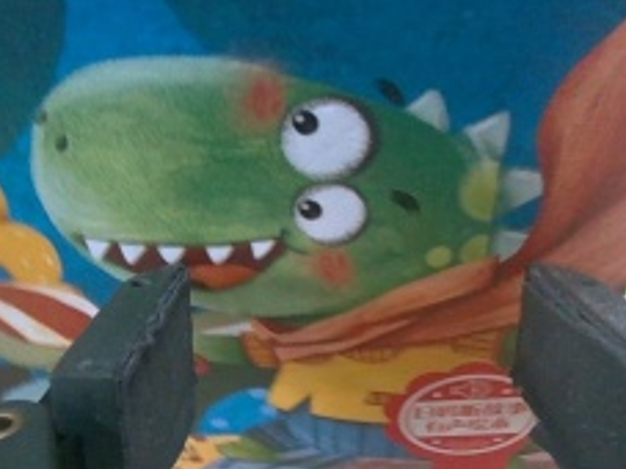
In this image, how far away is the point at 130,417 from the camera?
6.7cm

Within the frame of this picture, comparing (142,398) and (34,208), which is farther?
(34,208)

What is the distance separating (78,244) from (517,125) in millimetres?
69

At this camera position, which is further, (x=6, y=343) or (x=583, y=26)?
(x=6, y=343)

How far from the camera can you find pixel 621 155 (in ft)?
0.285

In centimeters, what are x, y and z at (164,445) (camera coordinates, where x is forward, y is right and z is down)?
(7.7, -2.0, 2.8)

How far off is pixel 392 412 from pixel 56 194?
8.5cm

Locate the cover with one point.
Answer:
[274, 150]

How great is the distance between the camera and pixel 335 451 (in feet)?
0.471

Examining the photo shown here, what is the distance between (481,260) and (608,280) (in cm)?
2.2

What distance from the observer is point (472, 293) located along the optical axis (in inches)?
3.93

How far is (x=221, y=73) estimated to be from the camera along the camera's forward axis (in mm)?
81

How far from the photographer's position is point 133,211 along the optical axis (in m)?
0.096

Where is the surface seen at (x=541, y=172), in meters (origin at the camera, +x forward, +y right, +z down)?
(0.088, 0.033, -0.009)

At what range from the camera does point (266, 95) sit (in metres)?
0.086

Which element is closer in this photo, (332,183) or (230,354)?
(332,183)

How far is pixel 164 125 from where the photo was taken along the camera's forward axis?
85mm
